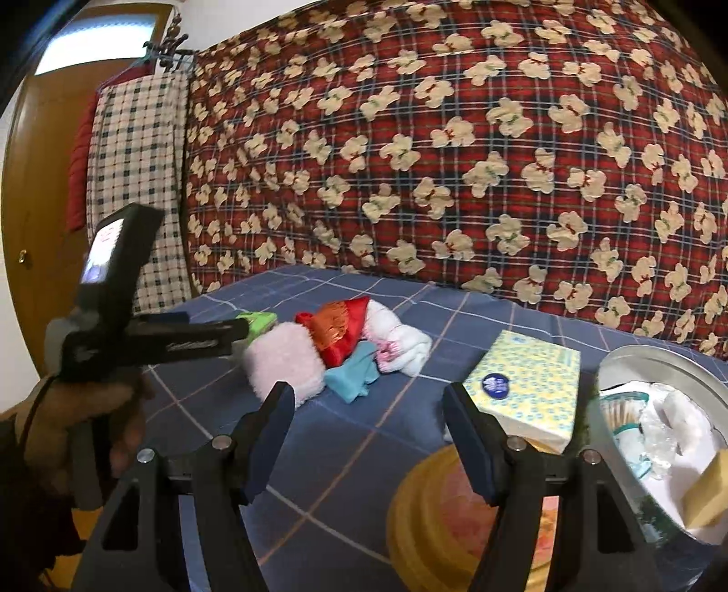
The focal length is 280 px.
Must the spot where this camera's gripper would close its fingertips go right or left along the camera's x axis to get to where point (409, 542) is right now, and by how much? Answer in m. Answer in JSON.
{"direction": "right", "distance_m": 0.018}

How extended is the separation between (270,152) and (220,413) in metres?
0.605

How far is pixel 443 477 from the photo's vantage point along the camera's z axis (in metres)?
0.126

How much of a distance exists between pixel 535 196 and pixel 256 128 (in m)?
0.665

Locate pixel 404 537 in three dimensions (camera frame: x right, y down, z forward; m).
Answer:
(0.017, 0.106, 0.101)

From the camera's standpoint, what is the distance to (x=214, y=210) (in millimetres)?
769

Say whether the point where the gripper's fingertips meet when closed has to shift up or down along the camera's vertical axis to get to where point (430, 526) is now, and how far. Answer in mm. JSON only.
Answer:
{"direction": "down", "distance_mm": 62}

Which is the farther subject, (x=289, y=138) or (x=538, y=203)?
(x=289, y=138)

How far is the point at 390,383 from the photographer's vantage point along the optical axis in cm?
27.5

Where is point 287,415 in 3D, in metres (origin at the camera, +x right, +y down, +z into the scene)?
(-0.032, 0.040, 0.103)

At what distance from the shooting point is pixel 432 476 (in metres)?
0.130

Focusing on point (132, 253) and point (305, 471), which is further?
point (305, 471)

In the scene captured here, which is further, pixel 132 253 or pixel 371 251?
pixel 371 251

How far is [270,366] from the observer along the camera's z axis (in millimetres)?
222

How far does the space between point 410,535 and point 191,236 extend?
103.7 cm

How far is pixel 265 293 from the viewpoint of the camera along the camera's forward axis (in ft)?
1.646

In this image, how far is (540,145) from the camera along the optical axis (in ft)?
1.074

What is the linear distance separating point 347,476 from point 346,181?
0.513 meters

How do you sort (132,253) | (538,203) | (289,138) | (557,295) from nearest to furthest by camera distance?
(132,253)
(538,203)
(557,295)
(289,138)

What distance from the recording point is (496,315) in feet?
1.381

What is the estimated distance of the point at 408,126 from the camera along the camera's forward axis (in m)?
0.418

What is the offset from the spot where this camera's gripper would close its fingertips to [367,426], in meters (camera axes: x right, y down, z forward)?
(-0.001, 0.058, 0.091)

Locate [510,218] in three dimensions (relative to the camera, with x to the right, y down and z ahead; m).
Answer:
(0.242, -0.161, 0.409)

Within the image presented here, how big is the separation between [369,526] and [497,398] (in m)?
0.121

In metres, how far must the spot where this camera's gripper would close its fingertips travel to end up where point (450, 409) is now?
0.041

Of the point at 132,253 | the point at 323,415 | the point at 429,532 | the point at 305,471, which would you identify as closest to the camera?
the point at 429,532

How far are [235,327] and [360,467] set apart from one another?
0.148 metres
